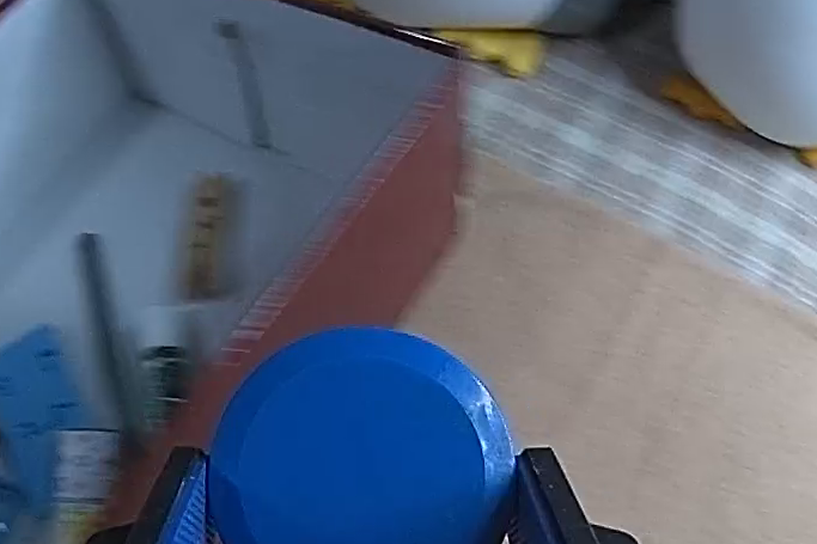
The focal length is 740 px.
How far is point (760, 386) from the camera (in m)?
0.257
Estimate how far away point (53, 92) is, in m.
0.312
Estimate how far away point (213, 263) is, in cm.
30.2
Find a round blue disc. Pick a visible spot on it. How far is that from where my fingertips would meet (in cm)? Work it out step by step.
Where the fingertips would meet: at (365, 477), depth ≈ 12.9 cm
Round blue disc: at (358, 460), depth ≈ 10.9 cm
Ahead = object depth − fingertip depth = 10.9 − 12.9 = -2.0 cm
Right of the fingertips ≈ -0.1 cm
Down from the fingertips ≈ -0.8 cm
Distance = √(ahead² + right² + down²) = √((-2.0)² + (-0.1)² + (-0.8)²) = 2.2 cm
